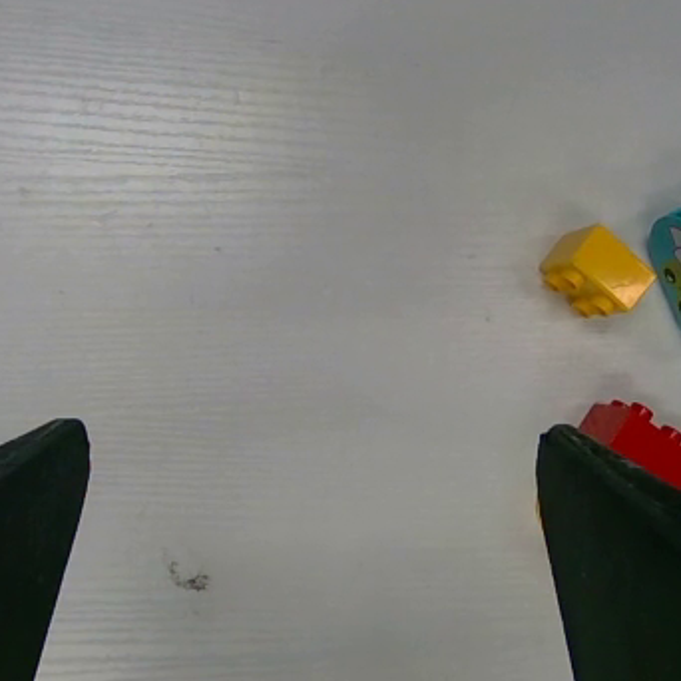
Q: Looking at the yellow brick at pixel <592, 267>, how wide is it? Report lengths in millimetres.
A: 39 mm
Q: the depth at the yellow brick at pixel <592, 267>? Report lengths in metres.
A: The camera is 0.293 m from the yellow brick at pixel <592, 267>.
